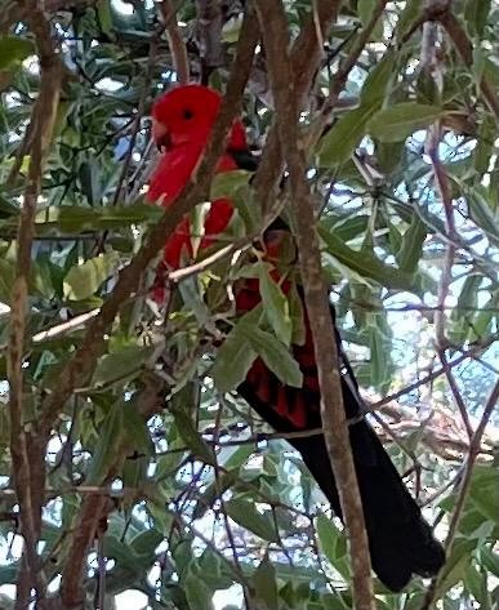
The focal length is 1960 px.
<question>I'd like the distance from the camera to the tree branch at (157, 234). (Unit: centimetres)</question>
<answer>Maybe 120.6 cm.</answer>
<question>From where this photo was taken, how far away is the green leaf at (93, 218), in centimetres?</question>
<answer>124.9 cm, roughly.</answer>
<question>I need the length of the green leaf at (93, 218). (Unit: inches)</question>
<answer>I make the green leaf at (93, 218) about 3.2 in.</answer>
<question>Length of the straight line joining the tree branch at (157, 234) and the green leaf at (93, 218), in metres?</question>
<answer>Best guess: 0.062 m.</answer>
